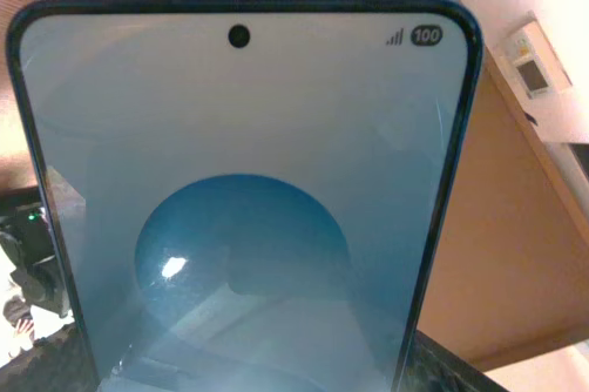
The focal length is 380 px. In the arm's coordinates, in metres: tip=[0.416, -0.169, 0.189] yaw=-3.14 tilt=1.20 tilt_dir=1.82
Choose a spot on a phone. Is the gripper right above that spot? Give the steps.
Phone: at (245, 127)
Going straight down, the gripper lands at: (249, 346)
Error right in the image ≈ 0.024 m
Error up in the image ≈ 0.032 m
Image right, in the arm's axes = (cos(yaw), sin(yaw)) = (cos(-3.14), sin(-3.14)) = (-1.000, -0.002)
Image up, in the arm's axes = (-sin(yaw), cos(yaw)) = (0.002, -1.000)
Move = error right × image right + error up × image up = 0.024 × (-1.000, -0.002) + 0.032 × (0.002, -1.000) = (-0.024, -0.032) m
Target = tip + move = (0.416, -0.169) + (-0.024, -0.032) = (0.392, -0.201) m
Length of the move = √((-0.024)² + (-0.032)²) = 0.040 m
Lined up (within 0.02 m)? 0.040 ≥ 0.02, so no
